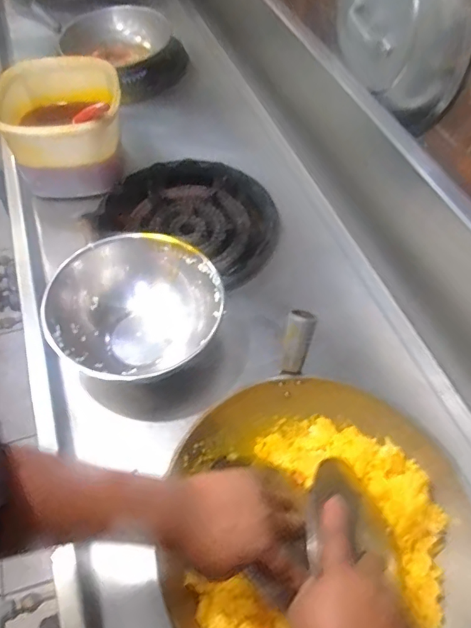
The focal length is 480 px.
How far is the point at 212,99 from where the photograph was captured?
40.98 inches

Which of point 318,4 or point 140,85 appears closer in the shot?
point 318,4

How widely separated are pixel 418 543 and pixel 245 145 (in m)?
0.798

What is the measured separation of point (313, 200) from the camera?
96.9cm

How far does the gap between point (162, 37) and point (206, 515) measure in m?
1.200

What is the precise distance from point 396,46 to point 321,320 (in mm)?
420

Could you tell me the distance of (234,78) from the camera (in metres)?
1.021

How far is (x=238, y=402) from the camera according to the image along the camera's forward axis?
1.920ft

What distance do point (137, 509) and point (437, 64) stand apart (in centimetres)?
68.9

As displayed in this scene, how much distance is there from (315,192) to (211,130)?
276 mm

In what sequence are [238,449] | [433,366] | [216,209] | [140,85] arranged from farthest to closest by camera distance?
[140,85]
[216,209]
[433,366]
[238,449]

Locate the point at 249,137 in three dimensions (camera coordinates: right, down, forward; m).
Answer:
(0.027, -0.379, 1.030)

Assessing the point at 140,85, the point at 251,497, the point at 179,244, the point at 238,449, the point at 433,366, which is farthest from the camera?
the point at 140,85

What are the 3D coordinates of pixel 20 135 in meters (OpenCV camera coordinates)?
(-0.372, -0.309, 0.794)

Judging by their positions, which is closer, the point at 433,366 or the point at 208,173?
the point at 433,366

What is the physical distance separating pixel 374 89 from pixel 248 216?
0.960 feet

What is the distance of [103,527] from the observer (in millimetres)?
379

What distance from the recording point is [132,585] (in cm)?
56.6

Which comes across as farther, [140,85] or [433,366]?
[140,85]

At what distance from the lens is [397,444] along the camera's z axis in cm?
60.3

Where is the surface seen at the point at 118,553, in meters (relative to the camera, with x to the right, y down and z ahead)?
(-0.143, 0.290, 0.578)

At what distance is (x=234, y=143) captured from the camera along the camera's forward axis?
1.037m

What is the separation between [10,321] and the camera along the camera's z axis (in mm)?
823
